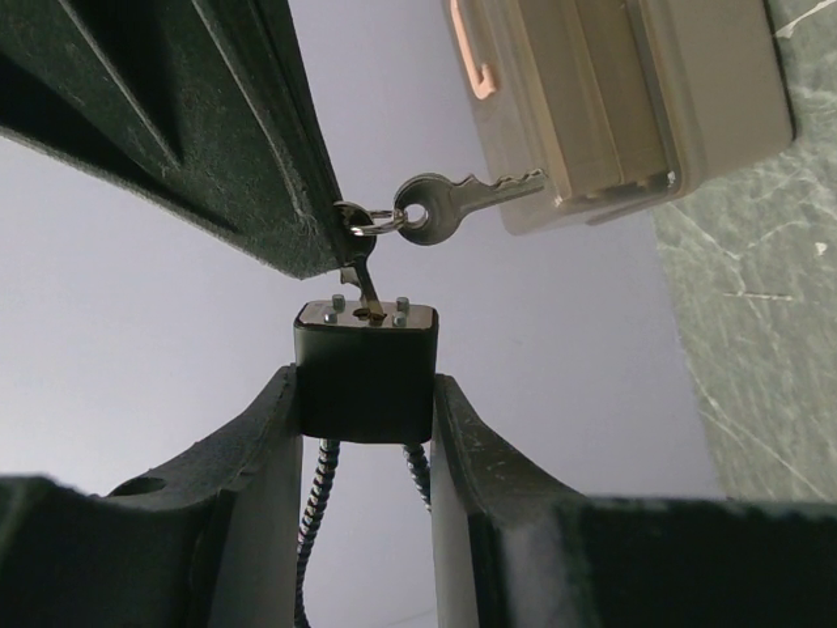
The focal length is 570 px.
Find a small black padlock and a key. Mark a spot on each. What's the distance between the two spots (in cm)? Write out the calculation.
Small black padlock: pixel (365, 359), depth ≈ 13.0 cm
Key: pixel (449, 199), depth ≈ 12.5 cm
Offset in the image plane ≈ 4.0 cm
Depth offset = 13.0 - 12.5 = 0.5 cm
Straight-line distance = √(offset in the image plane² + depth offset²) = √(4.0² + 0.5²) = 4.0 cm
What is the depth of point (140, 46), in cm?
9.9
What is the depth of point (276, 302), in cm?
71.1
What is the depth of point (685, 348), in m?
0.741
